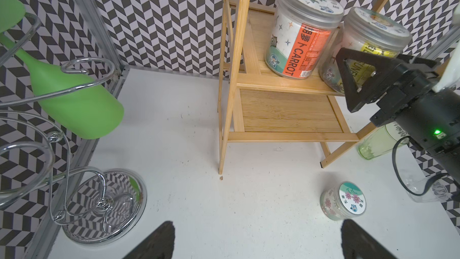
In the gripper's camera frame, the direction toward the carrot seed jar at pixel column 309, row 14 is up.
The lateral offset of the carrot seed jar at pixel column 309, row 14 from the gripper fingertips is 67 mm right.
Depth-wise, along the approach, the carrot seed jar at pixel column 309, row 14 lies in front of the fingers by 162 mm.
